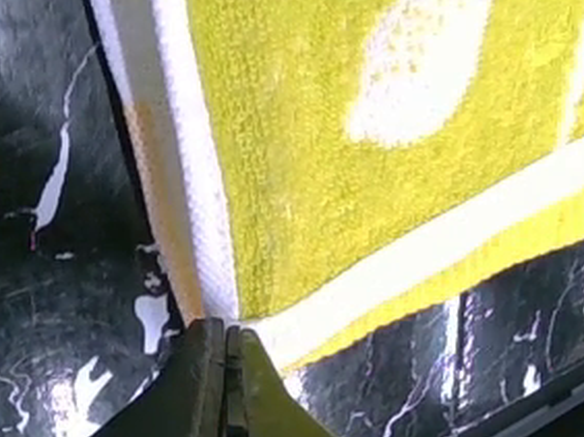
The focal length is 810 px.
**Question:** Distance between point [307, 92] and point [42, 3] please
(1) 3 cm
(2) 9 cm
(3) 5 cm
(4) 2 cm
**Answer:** 3

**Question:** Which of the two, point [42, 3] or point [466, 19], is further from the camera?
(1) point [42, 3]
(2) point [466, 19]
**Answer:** 2

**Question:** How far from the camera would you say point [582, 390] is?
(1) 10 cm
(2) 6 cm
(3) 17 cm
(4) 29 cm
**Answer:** 4

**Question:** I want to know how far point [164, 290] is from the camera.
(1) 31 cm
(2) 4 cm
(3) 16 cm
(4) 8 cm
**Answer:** 3

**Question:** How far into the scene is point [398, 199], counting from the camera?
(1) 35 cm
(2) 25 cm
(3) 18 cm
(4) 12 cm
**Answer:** 3

